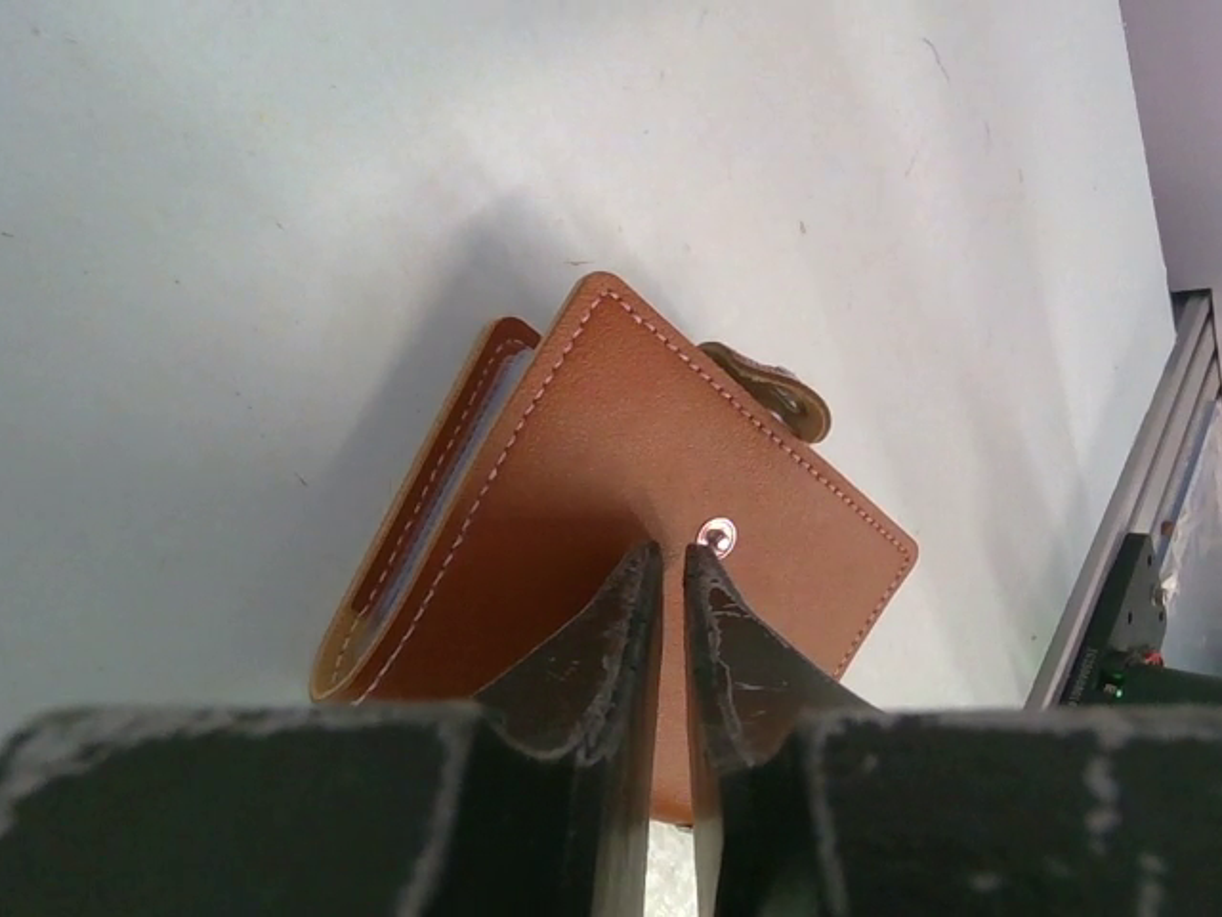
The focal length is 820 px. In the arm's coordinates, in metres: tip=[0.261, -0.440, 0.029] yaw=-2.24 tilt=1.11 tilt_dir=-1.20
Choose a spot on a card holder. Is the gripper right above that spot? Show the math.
Card holder: at (608, 447)
Going straight down, the gripper lands at: (588, 550)
Offset right in the image ≈ -0.015 m (measured parallel to the ground, though from here the point appears right of the landing spot)
Offset up in the image ≈ 0.021 m
Image right, in the arm's axes = (cos(yaw), sin(yaw)) = (cos(-2.24), sin(-2.24)) = (-0.620, -0.784)
Image up, in the arm's axes = (-sin(yaw), cos(yaw)) = (0.784, -0.620)
Move = offset right × image right + offset up × image up = -0.015 × (-0.620, -0.784) + 0.021 × (0.784, -0.620) = (0.026, -0.001) m
New position = tip + move = (0.261, -0.440) + (0.026, -0.001) = (0.287, -0.441) m
Length of the move = √(0.026² + (-0.001)²) = 0.026 m
Lined up (within 0.02 m)? 0.026 ≥ 0.02, so no
